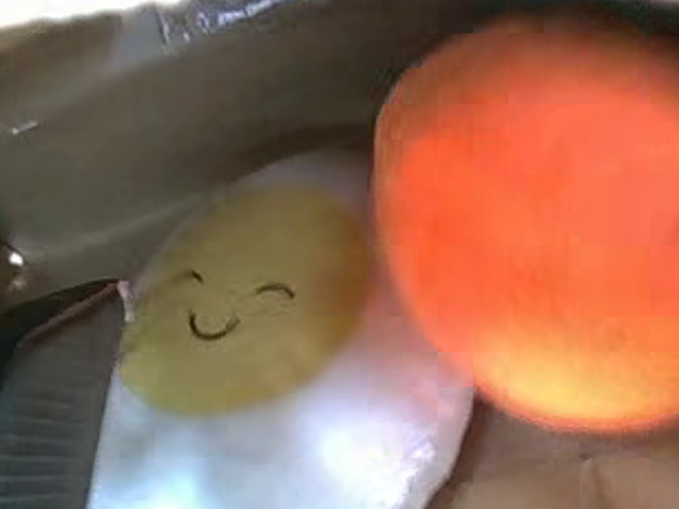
**Question:** depth from camera for the white egg toy seen at <257, 432>
I need it in mm.
**Answer:** Approx. 121 mm

**Question:** What depth does the camera see the orange carrot toy seen at <576, 224> at? I need it in mm.
**Answer:** Approx. 85 mm

**Question:** The spot at pixel <80, 479> and the spot at pixel <226, 426>: which of them is farther from the lens?
**Answer:** The spot at pixel <226, 426>

**Question:** From this vantage point, how far off is the spot at pixel <25, 470>? I need it in mm.
**Answer:** Approx. 76 mm

**Question:** Tell me how far into the scene the spot at pixel <239, 395> sits, measured from the camera. I need it in mm.
**Answer:** Approx. 123 mm

**Question:** Of the spot at pixel <549, 408> and the spot at pixel <284, 226>, which is a longer way from the camera?
**Answer:** The spot at pixel <284, 226>

**Question:** How far into the scene is the spot at pixel <301, 441>, counting from the camera? I need it in mm.
**Answer:** Approx. 121 mm

